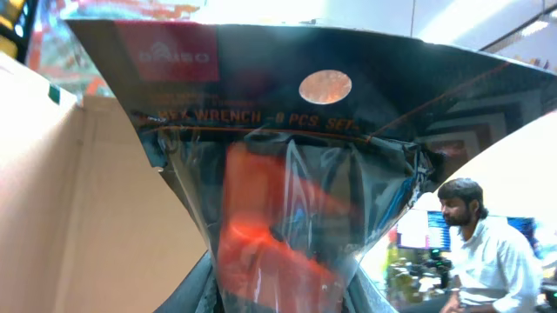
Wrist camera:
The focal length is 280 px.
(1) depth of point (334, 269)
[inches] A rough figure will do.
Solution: 3 inches
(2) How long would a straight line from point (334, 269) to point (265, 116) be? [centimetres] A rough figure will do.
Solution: 4 centimetres
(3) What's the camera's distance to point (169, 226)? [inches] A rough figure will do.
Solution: 35 inches
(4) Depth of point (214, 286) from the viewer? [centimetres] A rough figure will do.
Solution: 7 centimetres
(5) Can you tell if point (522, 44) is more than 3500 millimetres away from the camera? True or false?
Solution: false
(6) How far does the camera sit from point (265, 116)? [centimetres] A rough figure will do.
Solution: 7 centimetres
